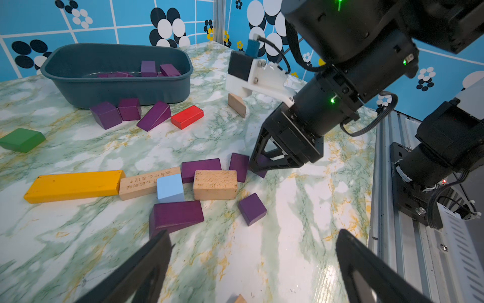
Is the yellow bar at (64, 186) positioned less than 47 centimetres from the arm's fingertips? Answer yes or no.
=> yes
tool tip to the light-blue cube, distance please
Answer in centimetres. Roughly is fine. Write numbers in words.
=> seventeen centimetres
